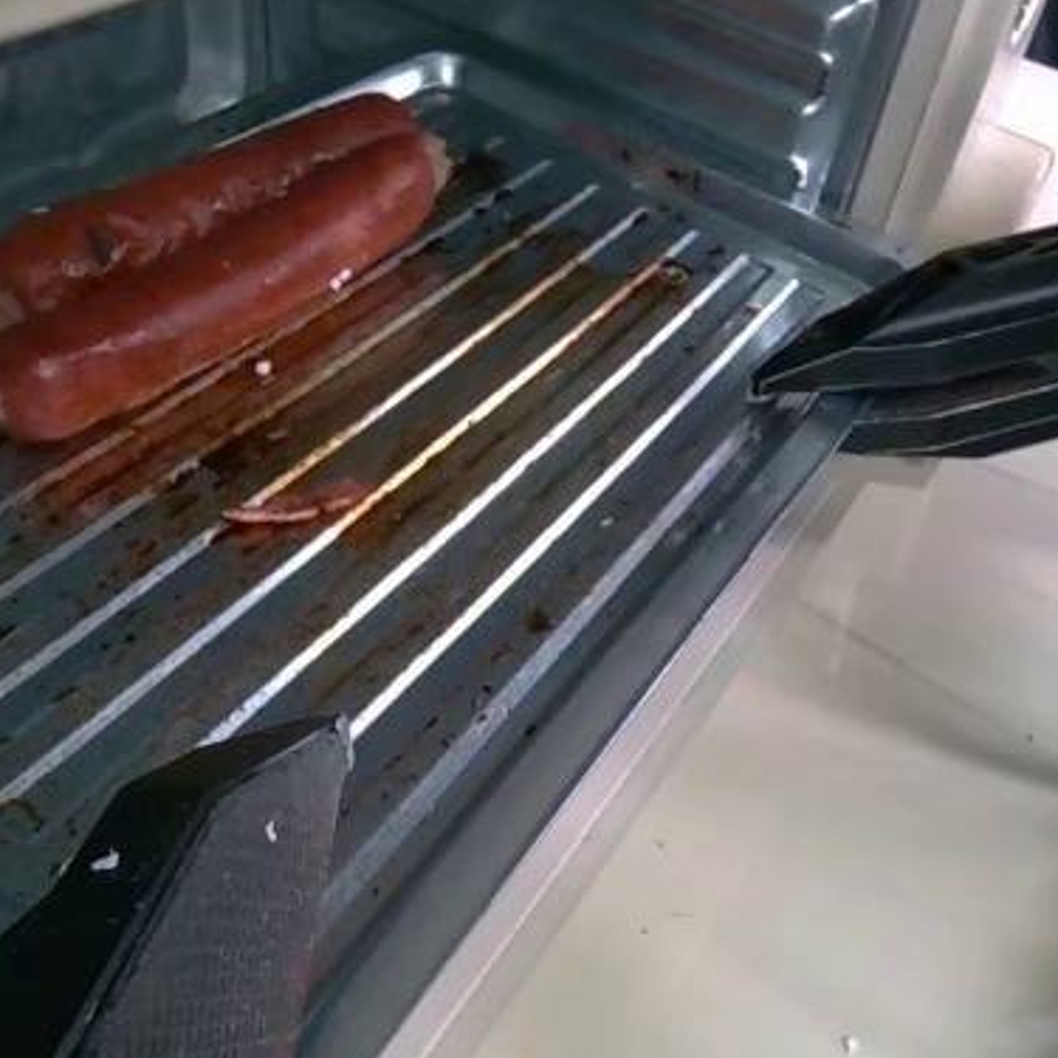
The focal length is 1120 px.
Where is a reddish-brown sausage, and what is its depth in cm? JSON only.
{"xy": [102, 354], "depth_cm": 19.2}
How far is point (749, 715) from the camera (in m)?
0.27
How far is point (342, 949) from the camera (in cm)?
13.9
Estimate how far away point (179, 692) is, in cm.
16.6
